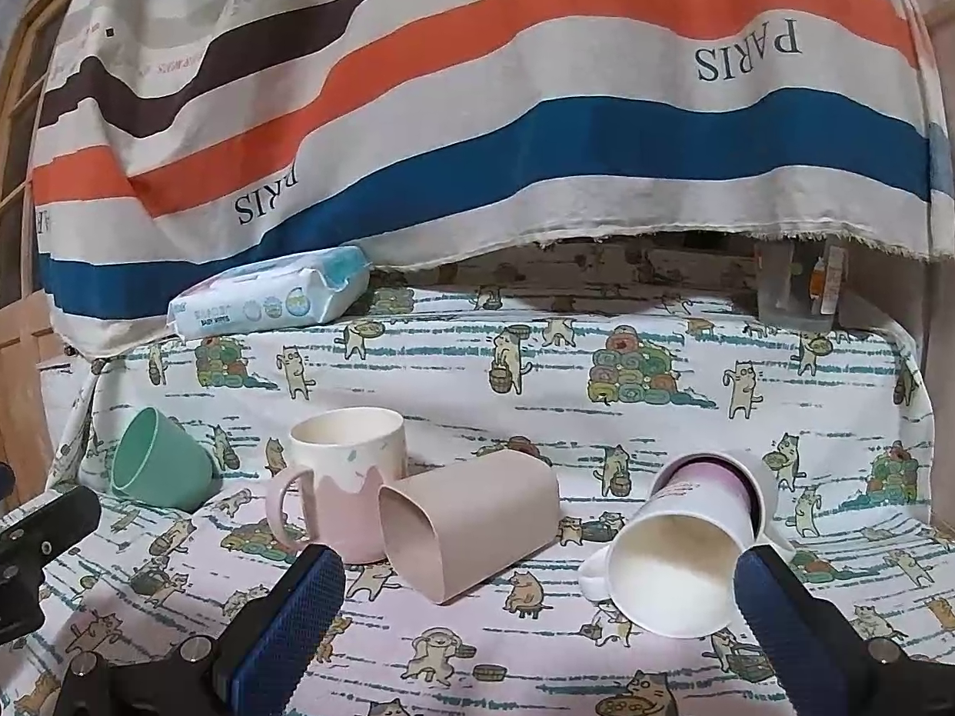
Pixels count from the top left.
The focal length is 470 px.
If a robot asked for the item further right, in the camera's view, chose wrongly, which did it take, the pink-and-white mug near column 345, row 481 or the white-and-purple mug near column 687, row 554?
The pink-and-white mug.

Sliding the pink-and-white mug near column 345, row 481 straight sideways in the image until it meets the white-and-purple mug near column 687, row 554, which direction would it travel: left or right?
Right.

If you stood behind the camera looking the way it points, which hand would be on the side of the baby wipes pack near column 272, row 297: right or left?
Left.

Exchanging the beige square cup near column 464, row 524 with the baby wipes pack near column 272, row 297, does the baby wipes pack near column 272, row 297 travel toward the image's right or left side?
Right.

